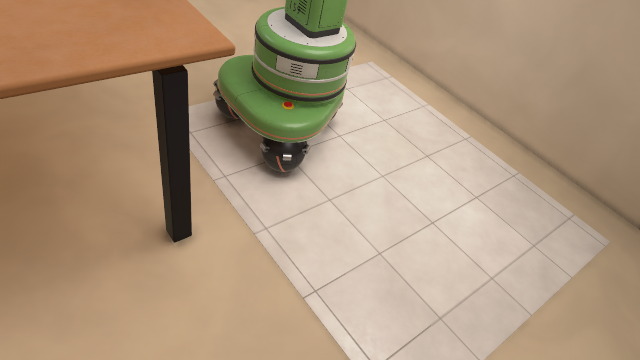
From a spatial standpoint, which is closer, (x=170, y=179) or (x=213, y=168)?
(x=170, y=179)

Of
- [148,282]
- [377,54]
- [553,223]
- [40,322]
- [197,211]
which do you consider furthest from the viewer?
[377,54]

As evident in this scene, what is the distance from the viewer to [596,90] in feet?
6.361

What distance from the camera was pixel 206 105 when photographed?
204.2 centimetres

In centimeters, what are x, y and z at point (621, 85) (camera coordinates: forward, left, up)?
(185.8, -127.2, 39.9)

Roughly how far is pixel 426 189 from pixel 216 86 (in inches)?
40.46

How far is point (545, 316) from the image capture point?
60.88 inches

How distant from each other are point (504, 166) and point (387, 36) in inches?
45.61

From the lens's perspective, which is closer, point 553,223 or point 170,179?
point 170,179

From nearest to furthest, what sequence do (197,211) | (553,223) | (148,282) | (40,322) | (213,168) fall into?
(40,322) < (148,282) < (197,211) < (213,168) < (553,223)

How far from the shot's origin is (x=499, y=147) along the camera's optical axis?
2.248 metres

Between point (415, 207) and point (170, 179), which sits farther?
point (415, 207)

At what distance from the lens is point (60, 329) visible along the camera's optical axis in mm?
1213

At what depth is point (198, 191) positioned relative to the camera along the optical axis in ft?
5.456

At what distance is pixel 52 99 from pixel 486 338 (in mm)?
1945

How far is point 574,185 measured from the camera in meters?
2.134

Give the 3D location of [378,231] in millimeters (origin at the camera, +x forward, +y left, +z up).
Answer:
(1681, -223, -197)

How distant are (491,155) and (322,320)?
4.236ft

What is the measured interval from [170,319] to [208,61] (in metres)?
1.467

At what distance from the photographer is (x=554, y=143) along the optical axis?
216.2 centimetres

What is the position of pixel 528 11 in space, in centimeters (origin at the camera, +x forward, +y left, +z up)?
(205.7, -97.4, 78.7)

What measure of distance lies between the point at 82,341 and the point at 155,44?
825 millimetres

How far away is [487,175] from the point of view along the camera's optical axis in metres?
2.056
